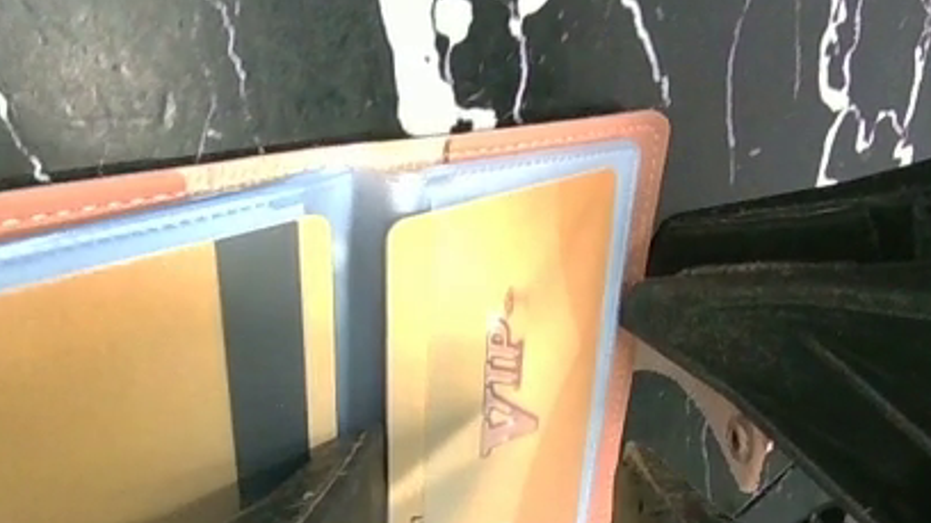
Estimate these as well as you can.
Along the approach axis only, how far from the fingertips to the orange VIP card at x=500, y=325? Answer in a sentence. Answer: The axial distance from the jaws to the orange VIP card at x=500, y=325 is 2.2 cm.
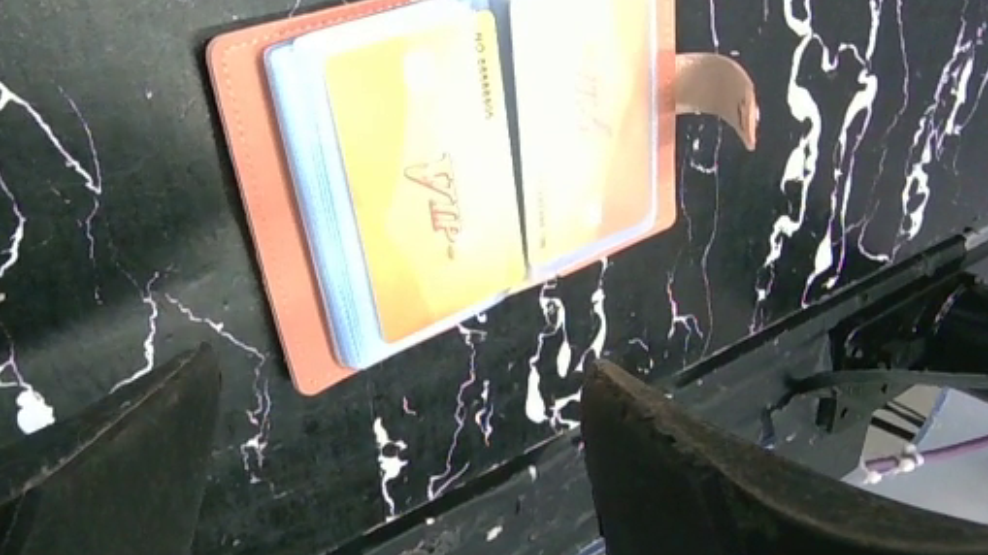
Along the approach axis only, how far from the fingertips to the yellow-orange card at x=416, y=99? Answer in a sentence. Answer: The axial distance from the jaws to the yellow-orange card at x=416, y=99 is 8.7 cm.
